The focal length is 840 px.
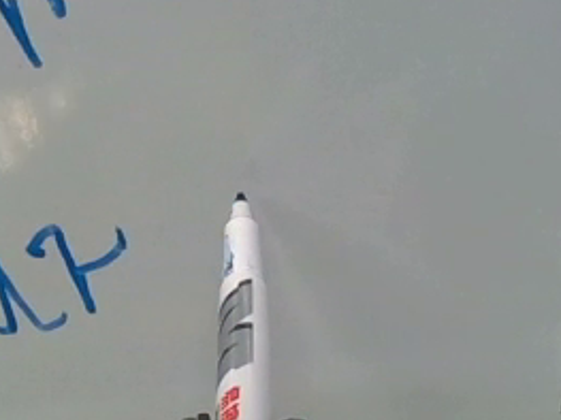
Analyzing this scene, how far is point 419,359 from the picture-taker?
0.753ft

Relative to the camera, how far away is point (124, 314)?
0.230 m

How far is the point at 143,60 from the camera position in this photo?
0.637ft

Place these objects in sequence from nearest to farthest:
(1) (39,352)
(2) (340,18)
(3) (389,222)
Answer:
(2) (340,18) < (3) (389,222) < (1) (39,352)

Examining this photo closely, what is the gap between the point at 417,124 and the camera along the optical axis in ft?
0.645

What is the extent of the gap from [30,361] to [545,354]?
146 millimetres

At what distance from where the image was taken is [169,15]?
0.620 ft

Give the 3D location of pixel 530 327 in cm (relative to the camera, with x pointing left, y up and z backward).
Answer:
(-6.7, -3.1, -22.1)

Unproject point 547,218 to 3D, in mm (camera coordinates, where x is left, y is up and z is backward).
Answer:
(-65, -2, -206)

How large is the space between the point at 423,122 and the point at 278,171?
0.118 ft

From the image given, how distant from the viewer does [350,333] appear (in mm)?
227

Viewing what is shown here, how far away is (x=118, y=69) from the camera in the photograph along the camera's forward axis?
0.642ft

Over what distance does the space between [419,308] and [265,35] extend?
0.082 metres

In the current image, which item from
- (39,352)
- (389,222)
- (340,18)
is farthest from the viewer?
(39,352)

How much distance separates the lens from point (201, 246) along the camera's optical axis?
0.712 ft

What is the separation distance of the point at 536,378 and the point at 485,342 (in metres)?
0.020

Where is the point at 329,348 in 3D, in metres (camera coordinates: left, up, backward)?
(-0.014, -0.039, -0.230)

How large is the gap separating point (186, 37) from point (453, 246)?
0.269 feet

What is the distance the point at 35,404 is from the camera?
249 mm

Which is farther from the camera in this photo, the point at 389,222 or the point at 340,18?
the point at 389,222

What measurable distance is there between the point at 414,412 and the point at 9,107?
5.42 inches

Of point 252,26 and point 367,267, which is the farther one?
point 367,267

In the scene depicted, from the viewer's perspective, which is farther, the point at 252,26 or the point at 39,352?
the point at 39,352
